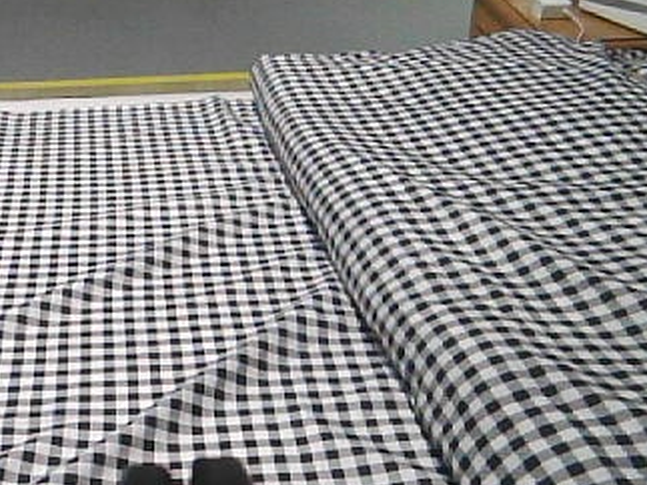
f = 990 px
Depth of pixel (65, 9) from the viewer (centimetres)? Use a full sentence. Seen from the camera, pixel (65, 9) lies at a depth of 375.8 cm.
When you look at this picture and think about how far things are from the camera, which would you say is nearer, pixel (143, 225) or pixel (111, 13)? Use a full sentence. In this photo, of pixel (143, 225) and pixel (111, 13), the one closer to the camera is pixel (143, 225).
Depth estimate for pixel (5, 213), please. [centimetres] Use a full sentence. Seen from the camera, pixel (5, 213) lies at a depth of 113.0 cm.
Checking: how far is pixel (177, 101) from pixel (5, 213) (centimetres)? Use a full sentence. Going straight from pixel (177, 101) to pixel (5, 213) covers 41.8 cm.
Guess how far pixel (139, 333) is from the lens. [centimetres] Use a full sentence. The depth of pixel (139, 333) is 92.5 cm.
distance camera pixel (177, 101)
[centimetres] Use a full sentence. Pixel (177, 101) sits 147.5 cm from the camera.
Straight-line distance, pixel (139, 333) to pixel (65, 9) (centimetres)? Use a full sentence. As the crow flies, pixel (139, 333) to pixel (65, 9) is 311.0 cm.
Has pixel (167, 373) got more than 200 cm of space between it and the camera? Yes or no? No
